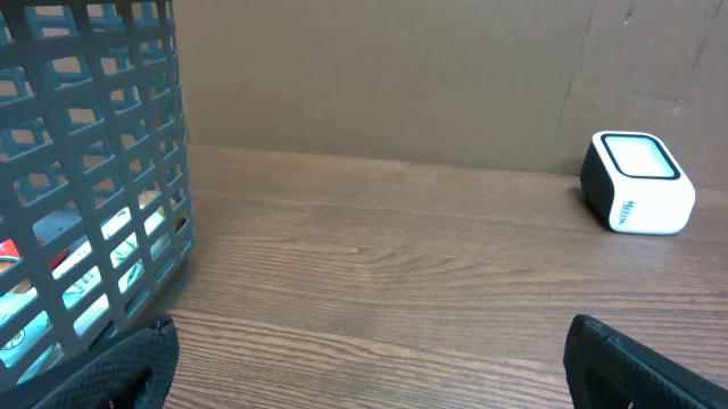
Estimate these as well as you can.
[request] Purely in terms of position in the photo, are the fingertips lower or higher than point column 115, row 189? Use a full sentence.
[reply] In the photo, the fingertips appear lower than point column 115, row 189.
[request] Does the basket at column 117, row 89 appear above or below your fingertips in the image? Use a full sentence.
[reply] The basket at column 117, row 89 appears above the fingertips in the image.
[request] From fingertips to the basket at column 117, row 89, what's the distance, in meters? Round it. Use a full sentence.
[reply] The straight-line distance between the gripper tips and the basket at column 117, row 89 is 0.22 m.
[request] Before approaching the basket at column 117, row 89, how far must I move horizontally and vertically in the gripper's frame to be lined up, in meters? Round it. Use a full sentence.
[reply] To center the basket at column 117, row 89 on the tool axis, the gripper moves 0.15 m left and 0.04 m up.
